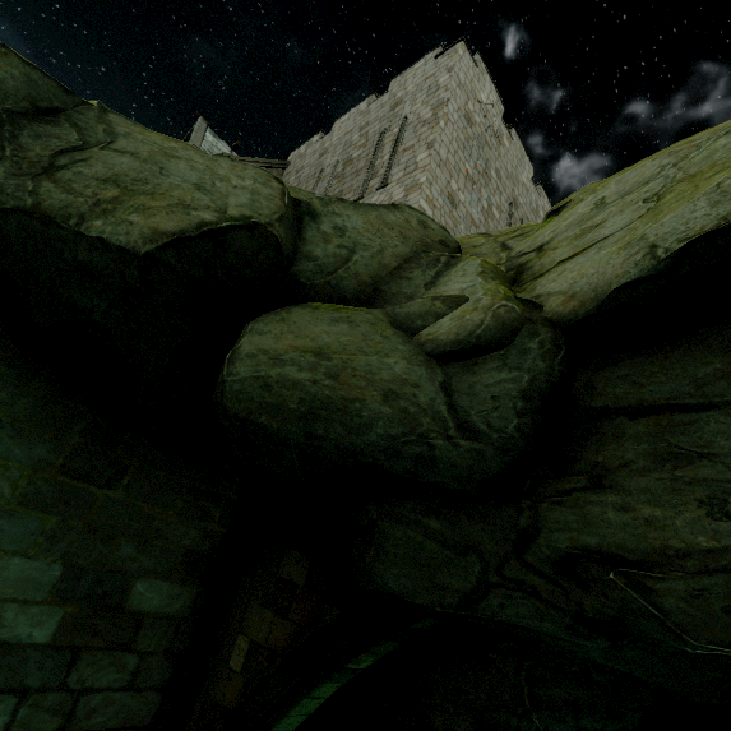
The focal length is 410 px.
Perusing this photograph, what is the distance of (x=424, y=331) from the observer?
178 inches

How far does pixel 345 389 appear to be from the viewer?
13.1ft

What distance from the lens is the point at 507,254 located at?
18.9 ft

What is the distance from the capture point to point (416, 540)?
4128 mm

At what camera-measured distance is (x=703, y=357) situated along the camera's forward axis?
11.6 ft

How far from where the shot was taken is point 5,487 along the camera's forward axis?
15.3 feet

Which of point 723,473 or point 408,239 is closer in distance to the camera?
point 723,473

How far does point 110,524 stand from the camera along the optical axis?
5.43 m

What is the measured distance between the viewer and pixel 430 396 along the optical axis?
4.12 meters

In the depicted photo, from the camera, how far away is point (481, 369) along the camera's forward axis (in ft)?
13.7

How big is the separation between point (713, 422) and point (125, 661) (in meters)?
7.23

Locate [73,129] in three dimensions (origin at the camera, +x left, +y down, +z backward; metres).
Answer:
(3.19, -2.58, -4.35)

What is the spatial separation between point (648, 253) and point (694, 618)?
2.83m

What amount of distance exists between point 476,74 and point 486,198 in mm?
4717

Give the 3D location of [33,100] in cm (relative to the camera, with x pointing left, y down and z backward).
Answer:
(353, -283, -423)

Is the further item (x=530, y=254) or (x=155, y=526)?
(x=155, y=526)

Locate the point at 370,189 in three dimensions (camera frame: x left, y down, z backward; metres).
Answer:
(-0.16, -5.52, -12.70)

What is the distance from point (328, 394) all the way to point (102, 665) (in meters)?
4.81

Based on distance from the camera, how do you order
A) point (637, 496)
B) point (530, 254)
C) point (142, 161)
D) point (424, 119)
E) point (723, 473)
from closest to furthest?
point (723, 473), point (637, 496), point (142, 161), point (530, 254), point (424, 119)

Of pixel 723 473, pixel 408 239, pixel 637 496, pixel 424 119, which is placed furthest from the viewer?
pixel 424 119

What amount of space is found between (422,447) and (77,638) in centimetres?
500

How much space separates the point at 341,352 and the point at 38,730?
5592mm

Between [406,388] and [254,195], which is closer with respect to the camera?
[406,388]
